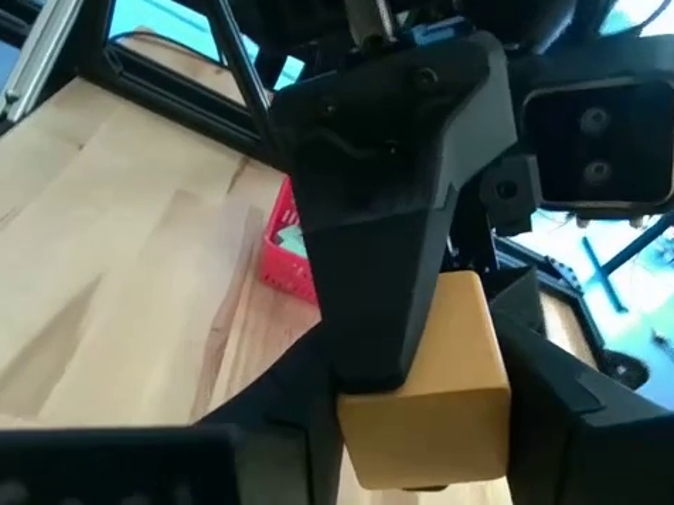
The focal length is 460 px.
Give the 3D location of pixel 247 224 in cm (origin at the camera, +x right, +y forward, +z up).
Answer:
(-9.1, 47.8, 2.9)

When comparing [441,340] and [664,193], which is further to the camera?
[664,193]

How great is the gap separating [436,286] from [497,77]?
0.05 metres

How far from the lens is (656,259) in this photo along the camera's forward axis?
11.441ft

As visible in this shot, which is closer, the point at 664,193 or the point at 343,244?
the point at 343,244

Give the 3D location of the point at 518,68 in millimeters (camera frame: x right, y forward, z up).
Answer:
(59, 145, 60)

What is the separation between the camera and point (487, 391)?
3.01 inches

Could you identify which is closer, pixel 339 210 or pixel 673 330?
pixel 339 210

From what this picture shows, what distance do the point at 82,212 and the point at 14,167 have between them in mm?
64

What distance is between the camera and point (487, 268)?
0.494 feet

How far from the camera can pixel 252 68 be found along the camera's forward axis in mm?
501

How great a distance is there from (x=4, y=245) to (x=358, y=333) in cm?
35.3

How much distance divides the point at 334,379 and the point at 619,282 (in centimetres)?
377.2

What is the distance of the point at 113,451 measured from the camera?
0.04 metres

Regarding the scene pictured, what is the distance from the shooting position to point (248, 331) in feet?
1.28

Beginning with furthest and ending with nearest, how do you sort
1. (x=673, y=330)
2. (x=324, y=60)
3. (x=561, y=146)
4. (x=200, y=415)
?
(x=673, y=330), (x=200, y=415), (x=561, y=146), (x=324, y=60)

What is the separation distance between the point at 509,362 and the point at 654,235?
376.9 cm

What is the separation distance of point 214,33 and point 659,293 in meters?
3.83

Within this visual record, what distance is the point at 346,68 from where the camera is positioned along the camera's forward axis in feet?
0.38

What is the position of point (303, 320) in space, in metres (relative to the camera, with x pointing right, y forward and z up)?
(-0.030, 0.427, -0.063)

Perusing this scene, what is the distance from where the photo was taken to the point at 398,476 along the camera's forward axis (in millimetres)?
87

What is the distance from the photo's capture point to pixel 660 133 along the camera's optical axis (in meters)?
0.13

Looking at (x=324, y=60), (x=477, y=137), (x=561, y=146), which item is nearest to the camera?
(x=477, y=137)
